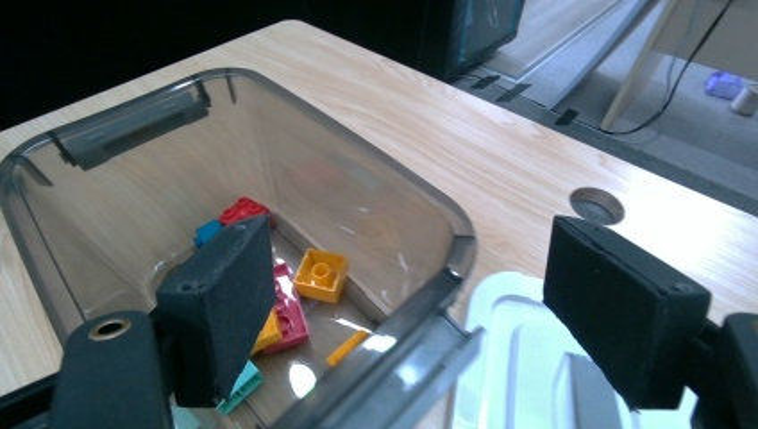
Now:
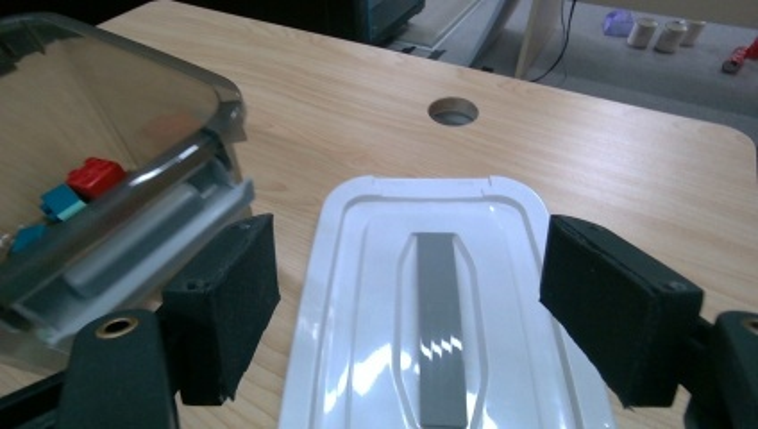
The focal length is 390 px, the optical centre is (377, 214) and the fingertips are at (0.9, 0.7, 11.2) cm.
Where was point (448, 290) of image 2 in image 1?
out of view
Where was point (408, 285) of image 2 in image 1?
[563, 416]
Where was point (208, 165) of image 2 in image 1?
[437, 314]
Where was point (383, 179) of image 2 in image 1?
[531, 278]
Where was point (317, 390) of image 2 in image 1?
out of view
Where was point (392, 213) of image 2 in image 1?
[543, 323]
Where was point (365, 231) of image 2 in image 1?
[515, 337]
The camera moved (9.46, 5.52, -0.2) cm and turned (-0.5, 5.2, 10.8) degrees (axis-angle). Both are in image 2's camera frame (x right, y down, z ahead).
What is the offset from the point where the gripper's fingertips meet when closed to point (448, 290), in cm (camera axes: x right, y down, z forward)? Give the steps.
Match in image 1: out of view, so can't triangulate
Estimated depth ~ 25.4 cm
Right of the camera = (x - centre x) * depth / focal length = (448 - 377) * 25.4 / 390 = 4.6 cm
Down from the camera = (y - centre y) * depth / focal length = (290 - 214) * 25.4 / 390 = 4.9 cm
Offset = (right, down, depth) - fingertips = (4.6, 4.9, 25.4) - (0.9, 0.7, 11.2) = (3.7, 4.2, 14.2) cm
If I closed now, would that point be between the fingertips? no
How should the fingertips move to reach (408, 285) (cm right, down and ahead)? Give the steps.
Match in image 1: (563, 416)
Lens distortion: small
With the camera's turn undone = (563, 416) rotated by (0.5, -5.2, -10.8) degrees = (553, 370)
Shift in x = 553 - 408 = 145 px
Pixels from centre = 553 - 377 = 176 px
Depth = (focal length * move right - pixels from centre * move ahead) / shift = (390 * 9.46 - 176 * (-0.2)) / 145 = (3689.4 - (-35.2)) / 145 = 3724.6 / 145 = 25.7 cm
Right of the camera = (x - centre x) * depth / focal length = (408 - 377) * 25.7 / 390 = 2.0 cm
Down from the camera = (y - centre y) * depth / focal length = (285 - 214) * 25.7 / 390 = 4.7 cm
Offset = (right, down, depth) - fingertips = (2.0, 4.7, 25.7) - (0.9, 0.7, 11.2) = (1.1, 4.0, 14.5) cm
If I closed now, would that point be between the fingertips? no
